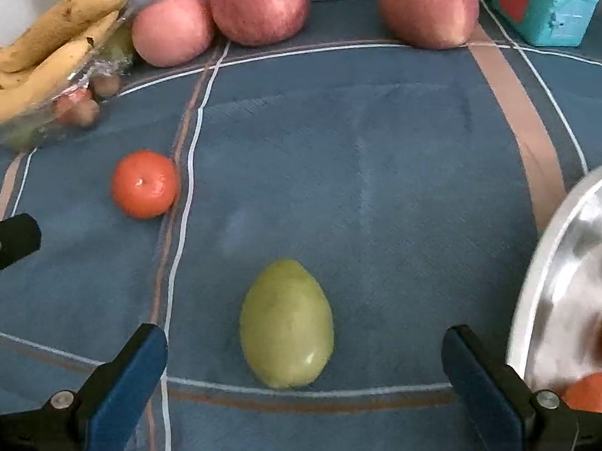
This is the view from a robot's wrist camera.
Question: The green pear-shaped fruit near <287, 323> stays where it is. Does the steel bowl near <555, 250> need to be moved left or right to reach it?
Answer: left

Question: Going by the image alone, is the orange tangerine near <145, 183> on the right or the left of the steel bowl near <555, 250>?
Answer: left

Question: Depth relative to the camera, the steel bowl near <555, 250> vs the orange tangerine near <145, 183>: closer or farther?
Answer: closer

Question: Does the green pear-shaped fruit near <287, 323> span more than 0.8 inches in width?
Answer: yes

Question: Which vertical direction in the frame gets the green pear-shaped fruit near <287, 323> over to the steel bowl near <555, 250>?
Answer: up

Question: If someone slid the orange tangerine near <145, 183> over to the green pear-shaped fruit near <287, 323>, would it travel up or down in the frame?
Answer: down

